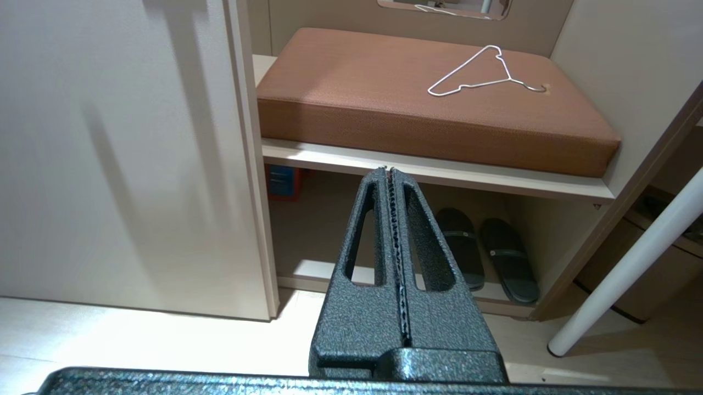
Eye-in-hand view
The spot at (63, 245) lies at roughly 730 mm from the camera.
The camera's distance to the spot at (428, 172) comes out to 663 mm.
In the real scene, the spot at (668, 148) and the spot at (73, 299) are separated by 1275 mm, point to point.
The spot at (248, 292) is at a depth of 793 mm.
